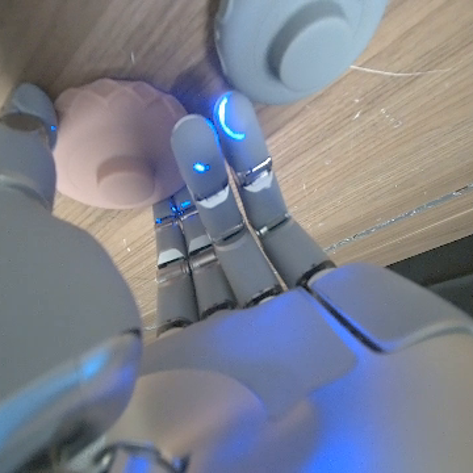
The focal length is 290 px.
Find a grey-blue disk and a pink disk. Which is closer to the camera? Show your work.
Grey-blue disk: at (302, 47), depth: about 9.6 cm
Pink disk: at (112, 157), depth: about 12.3 cm
Depths: 9.6 < 12.3
Closer to the camera: grey-blue disk
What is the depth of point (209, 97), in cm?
13.7
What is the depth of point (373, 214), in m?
0.314
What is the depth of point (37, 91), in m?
0.110
